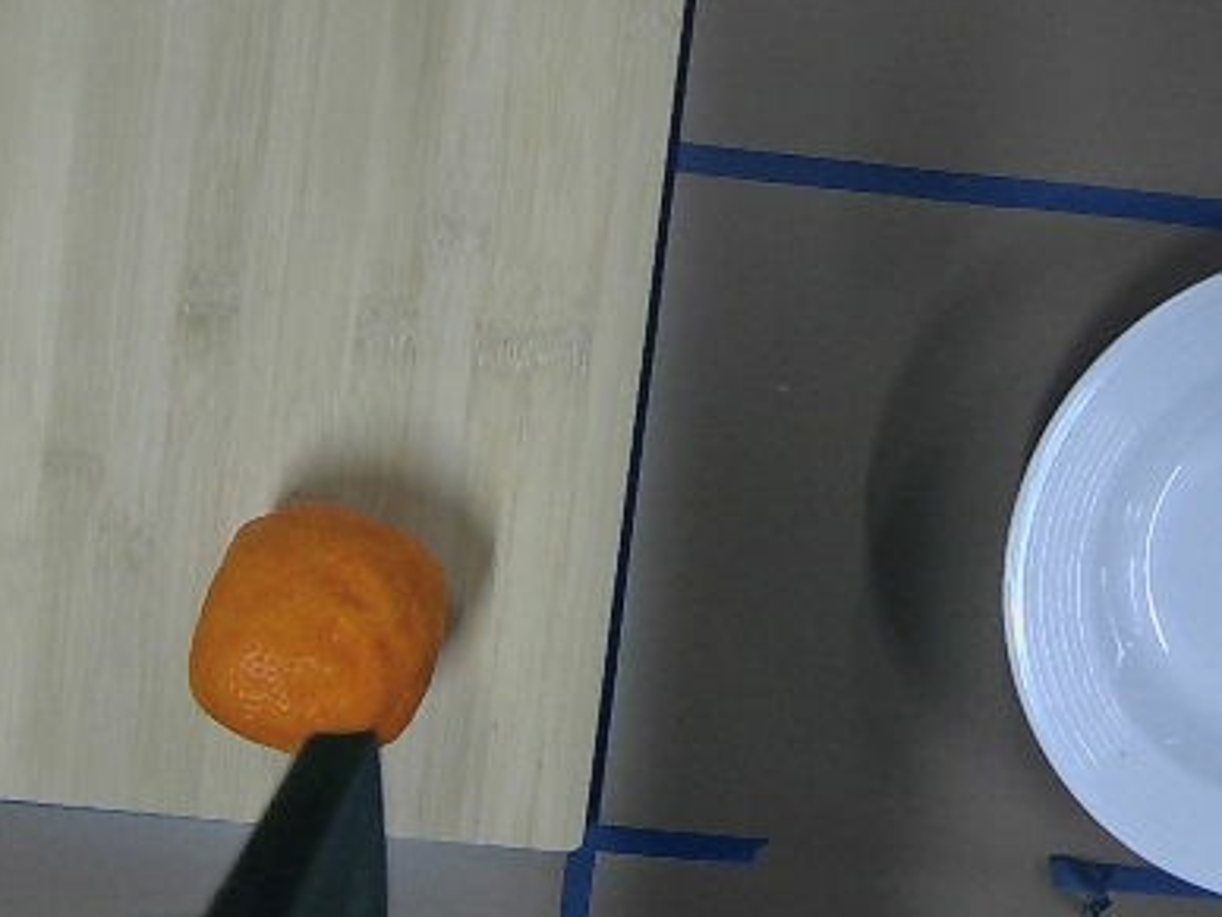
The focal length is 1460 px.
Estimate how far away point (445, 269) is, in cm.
47.7
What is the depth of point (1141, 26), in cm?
49.3
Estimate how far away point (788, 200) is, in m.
0.49
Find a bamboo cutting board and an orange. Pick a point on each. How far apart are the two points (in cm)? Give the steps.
Bamboo cutting board: at (291, 121), depth ≈ 47.0 cm
Orange: at (325, 603), depth ≈ 42.6 cm
Offset across the image ≈ 14.6 cm
Depth offset = 47.0 - 42.6 = 4.4 cm
Total distance = sqrt(offset across the image^2 + depth offset^2) = sqrt(14.6^2 + 4.4^2) = 15.2 cm
